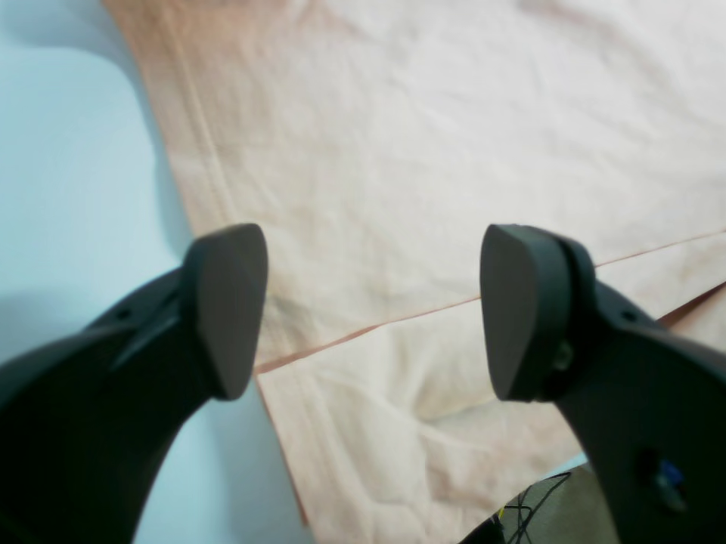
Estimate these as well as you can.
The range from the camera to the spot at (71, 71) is 7 in.
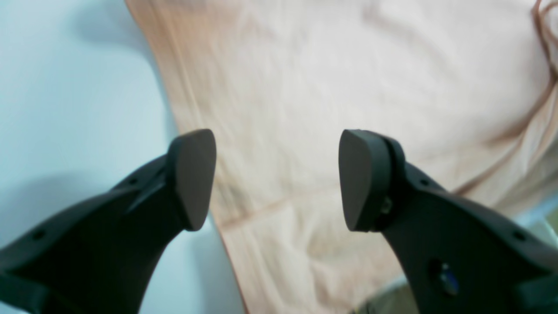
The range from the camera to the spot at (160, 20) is 7 in.
